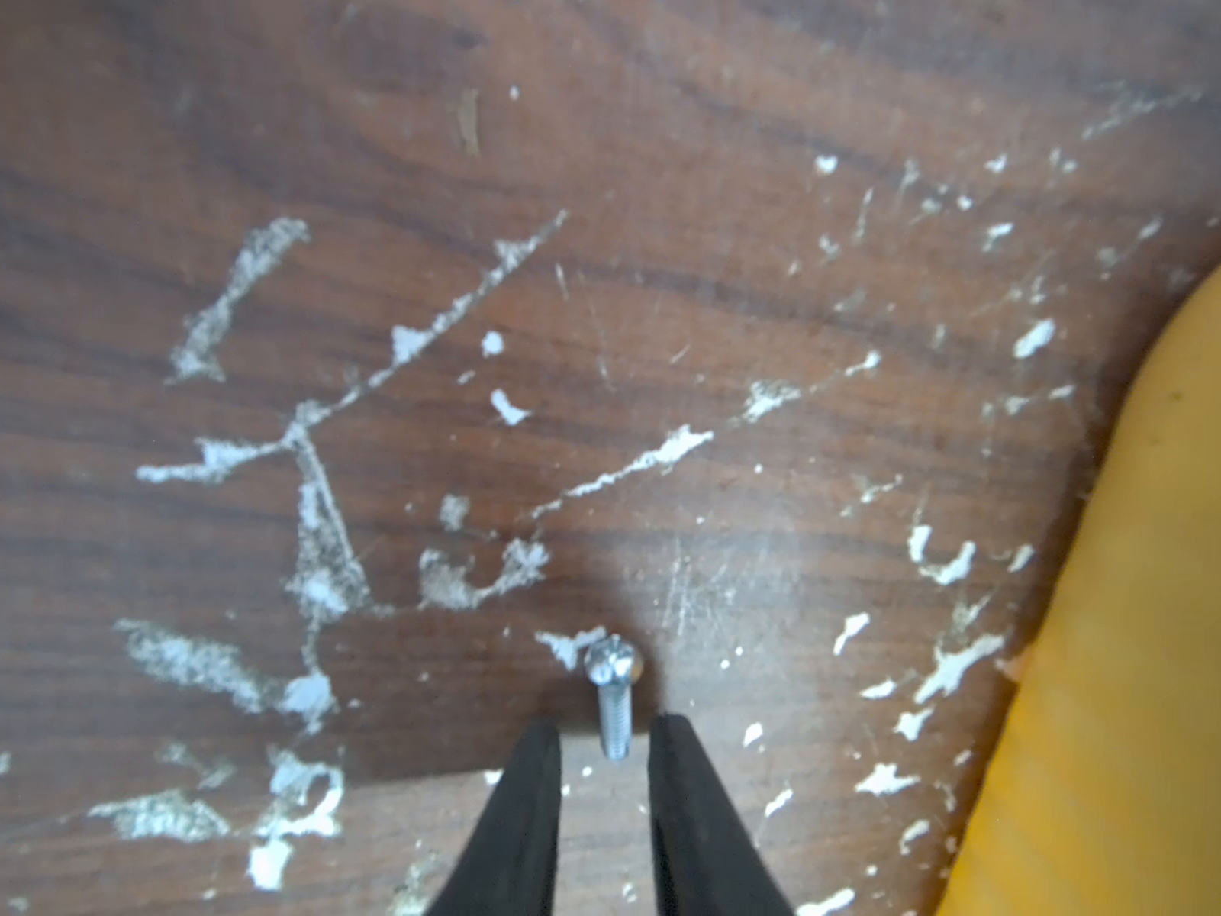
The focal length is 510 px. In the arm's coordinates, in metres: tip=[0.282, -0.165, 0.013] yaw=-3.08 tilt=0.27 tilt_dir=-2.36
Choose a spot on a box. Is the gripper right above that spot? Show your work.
Box: pixel (1169, 633)
Spot straight below the gripper: (597, 742)
Offset right in the picture ≈ 0.090 m
Offset up in the picture ≈ 0.025 m
Picture right, in the arm's axes = (cos(yaw), sin(yaw)) = (cos(-3.08), sin(-3.08)) = (-0.998, -0.062)
Picture up, in the arm's axes = (-sin(yaw), cos(yaw)) = (0.062, -0.998)
Move = offset right × picture right + offset up × picture up = 0.090 × (-0.998, -0.062) + 0.025 × (0.062, -0.998) = (-0.088, -0.031) m
Goal = tip + move = (0.282, -0.165) + (-0.088, -0.031) = (0.194, -0.196) m
Length of the move = √((-0.088)² + (-0.031)²) = 0.093 m
Lined up (within 0.02 m)? 0.093 ≥ 0.02, so no
